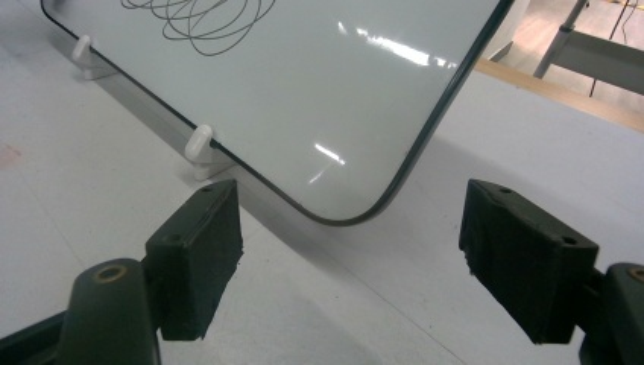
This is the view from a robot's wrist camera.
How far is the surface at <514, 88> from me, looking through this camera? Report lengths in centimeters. about 34.1 cm
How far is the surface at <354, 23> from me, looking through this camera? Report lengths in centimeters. about 16.2 cm
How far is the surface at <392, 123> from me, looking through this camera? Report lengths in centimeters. about 15.0 cm
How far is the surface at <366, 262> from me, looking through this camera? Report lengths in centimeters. about 18.0 cm
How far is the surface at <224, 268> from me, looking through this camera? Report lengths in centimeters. about 8.8 cm
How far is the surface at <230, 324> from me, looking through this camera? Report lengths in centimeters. about 15.1 cm
